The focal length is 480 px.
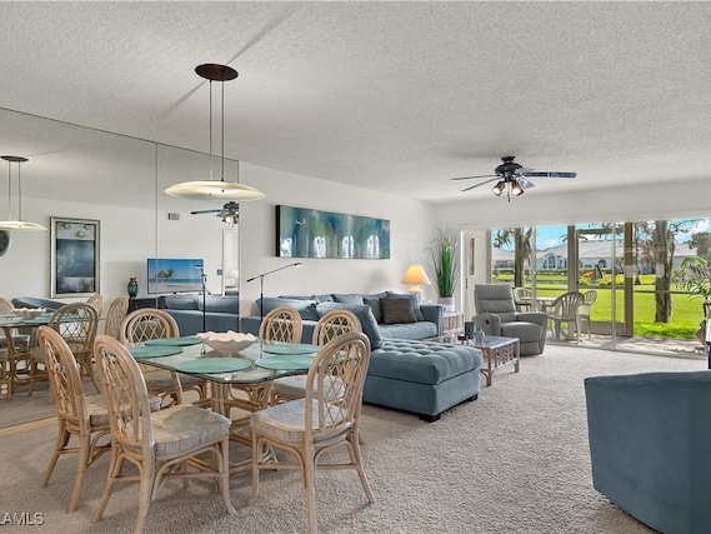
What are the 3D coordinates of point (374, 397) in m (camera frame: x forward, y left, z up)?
(4.15, -0.16, -1.13)

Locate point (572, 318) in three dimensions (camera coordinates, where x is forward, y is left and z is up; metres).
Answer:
(7.69, -3.51, -0.83)

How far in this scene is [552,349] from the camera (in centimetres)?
717

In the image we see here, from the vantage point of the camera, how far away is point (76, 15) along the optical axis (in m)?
2.29

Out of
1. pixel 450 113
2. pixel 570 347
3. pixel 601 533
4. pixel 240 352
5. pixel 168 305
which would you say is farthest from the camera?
pixel 570 347

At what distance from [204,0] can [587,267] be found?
7.08 meters

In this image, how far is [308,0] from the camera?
217 centimetres

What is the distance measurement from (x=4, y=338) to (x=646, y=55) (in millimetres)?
4908

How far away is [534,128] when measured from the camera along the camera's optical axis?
4.19 m

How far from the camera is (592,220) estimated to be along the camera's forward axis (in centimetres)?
745

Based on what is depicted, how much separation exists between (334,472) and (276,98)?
8.38 feet

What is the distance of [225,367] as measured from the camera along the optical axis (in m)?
2.48

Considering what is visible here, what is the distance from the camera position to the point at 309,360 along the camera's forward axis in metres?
2.68

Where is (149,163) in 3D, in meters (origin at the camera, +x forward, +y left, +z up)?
(4.70, 2.03, 1.02)

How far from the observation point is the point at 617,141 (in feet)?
15.1

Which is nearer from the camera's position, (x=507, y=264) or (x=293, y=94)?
(x=293, y=94)

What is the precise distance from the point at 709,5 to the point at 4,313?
16.0 feet

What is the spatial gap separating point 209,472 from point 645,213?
22.8 ft

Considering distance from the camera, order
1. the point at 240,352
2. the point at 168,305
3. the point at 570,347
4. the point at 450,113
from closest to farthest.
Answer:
the point at 240,352 → the point at 450,113 → the point at 168,305 → the point at 570,347

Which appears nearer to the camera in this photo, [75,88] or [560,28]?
[560,28]

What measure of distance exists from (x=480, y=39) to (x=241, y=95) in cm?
170

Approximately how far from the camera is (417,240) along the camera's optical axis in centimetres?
873

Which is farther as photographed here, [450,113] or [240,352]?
[450,113]
